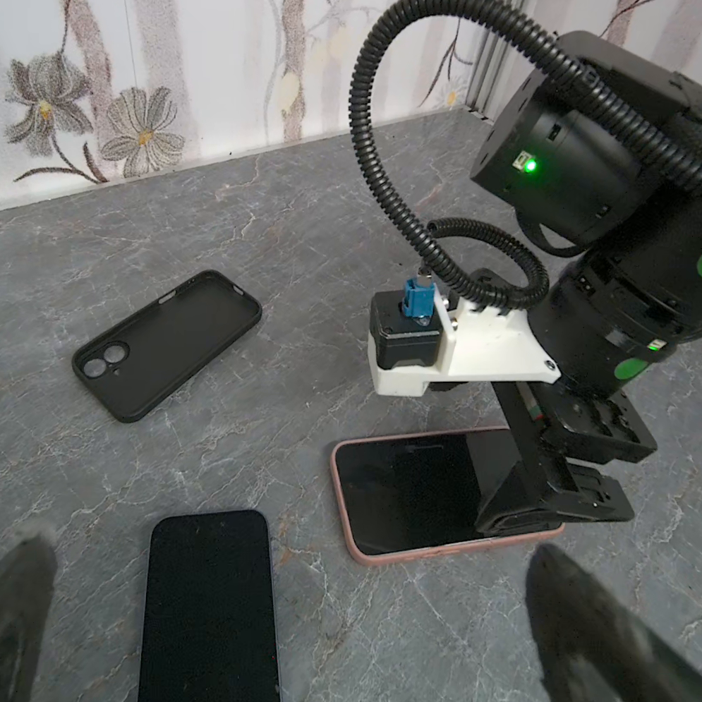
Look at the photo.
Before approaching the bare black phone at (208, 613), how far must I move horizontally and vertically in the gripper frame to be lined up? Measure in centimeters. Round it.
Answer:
4 centimeters to the left, 17 centimeters down
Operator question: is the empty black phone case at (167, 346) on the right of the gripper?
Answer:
no
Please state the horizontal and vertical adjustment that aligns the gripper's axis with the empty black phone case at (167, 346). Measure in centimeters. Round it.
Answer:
9 centimeters to the left, 12 centimeters down
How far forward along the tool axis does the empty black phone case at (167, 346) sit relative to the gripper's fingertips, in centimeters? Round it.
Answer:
26 centimeters
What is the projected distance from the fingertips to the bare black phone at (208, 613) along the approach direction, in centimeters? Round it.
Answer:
9 centimeters
